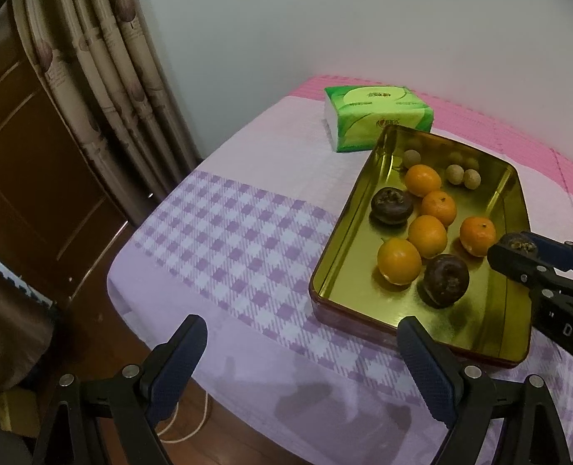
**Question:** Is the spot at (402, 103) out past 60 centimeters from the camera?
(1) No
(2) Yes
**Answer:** (1) No

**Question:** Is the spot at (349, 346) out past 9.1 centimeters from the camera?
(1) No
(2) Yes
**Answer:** (2) Yes

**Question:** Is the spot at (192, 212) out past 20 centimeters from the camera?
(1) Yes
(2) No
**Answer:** (1) Yes

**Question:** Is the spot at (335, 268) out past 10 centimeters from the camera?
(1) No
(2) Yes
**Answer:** (2) Yes

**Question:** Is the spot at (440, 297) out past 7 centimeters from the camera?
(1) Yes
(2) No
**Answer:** (1) Yes

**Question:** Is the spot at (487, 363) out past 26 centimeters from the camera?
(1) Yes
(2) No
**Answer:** (2) No

